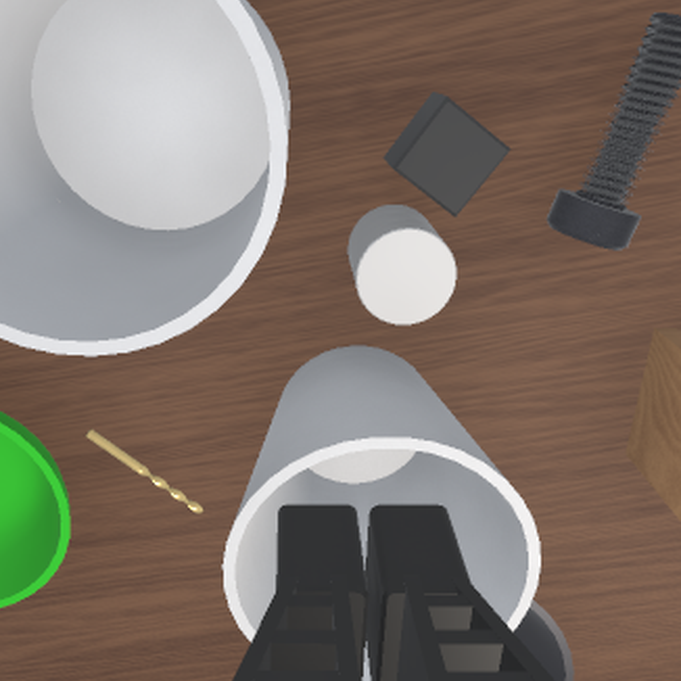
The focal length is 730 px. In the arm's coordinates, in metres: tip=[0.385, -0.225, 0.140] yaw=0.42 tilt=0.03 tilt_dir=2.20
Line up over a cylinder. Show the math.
Cylinder: pixel (400, 266)
Where the gripper would land: (321, 260)
Gap right in the image ~ 0.021 m
Gap up in the image ~ 0.008 m
Image right, in the arm's axes = (cos(yaw), sin(yaw)) = (cos(0.42), sin(0.42)) = (0.913, 0.408)
Image up, in the arm's axes = (-sin(yaw), cos(yaw)) = (-0.408, 0.913)
Move = gap right * image right + gap up * image up = 0.021 * (0.913, 0.408) + 0.008 * (-0.408, 0.913) = (0.016, 0.016) m
Target = tip + move = (0.385, -0.225) + (0.016, 0.016) = (0.401, -0.209) m
Length of the move = sqrt(0.016**2 + 0.016**2) = 0.023 m
Already lined up (within 0.02 m)? 0.023 >= 0.02, so no
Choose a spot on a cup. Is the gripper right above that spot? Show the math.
Cup: pixel (362, 416)
Where the gripper would land: (321, 260)
Gap right in the image ~ 0.008 m
Gap up in the image ~ -0.020 m
Image right, in the arm's axes = (cos(yaw), sin(yaw)) = (cos(0.42), sin(0.42)) = (0.913, 0.408)
Image up, in the arm's axes = (-sin(yaw), cos(yaw)) = (-0.408, 0.913)
Move = gap right * image right + gap up * image up = 0.008 * (0.913, 0.408) + (-0.020) * (-0.408, 0.913) = (0.015, -0.015) m
Target = tip + move = (0.385, -0.225) + (0.015, -0.015) = (0.400, -0.240) m
Length of the move = sqrt(0.015**2 + (-0.015)**2) = 0.021 m
Lined up (within 0.02 m)? 0.021 >= 0.02, so no
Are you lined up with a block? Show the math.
Block: pixel (445, 153)
Where the gripper would land: (321, 260)
Gap right in the image ~ 0.033 m
Gap up in the image ~ 0.037 m
Image right, in the arm's axes = (cos(yaw), sin(yaw)) = (cos(0.42), sin(0.42)) = (0.913, 0.408)
Image up, in the arm's axes = (-sin(yaw), cos(yaw)) = (-0.408, 0.913)
Move = gap right * image right + gap up * image up = 0.033 * (0.913, 0.408) + 0.037 * (-0.408, 0.913) = (0.015, 0.047) m
Target = tip + move = (0.385, -0.225) + (0.015, 0.047) = (0.400, -0.178) m
Length of the move = sqrt(0.015**2 + 0.047**2) = 0.049 m
Lined up (within 0.02 m)? 0.049 >= 0.02, so no
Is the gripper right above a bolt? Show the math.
Bolt: pixel (629, 136)
Where the gripper would land: (321, 260)
Gap right in the image ~ 0.084 m
Gap up in the image ~ 0.041 m
Image right, in the arm's axes = (cos(yaw), sin(yaw)) = (cos(0.42), sin(0.42)) = (0.913, 0.408)
Image up, in the arm's axes = (-sin(yaw), cos(yaw)) = (-0.408, 0.913)
Move = gap right * image right + gap up * image up = 0.084 * (0.913, 0.408) + 0.041 * (-0.408, 0.913) = (0.060, 0.072) m
Target = tip + move = (0.385, -0.225) + (0.060, 0.072) = (0.445, -0.153) m
Length of the move = sqrt(0.060**2 + 0.072**2) = 0.094 m
Lined up (within 0.02 m)? 0.094 >= 0.02, so no
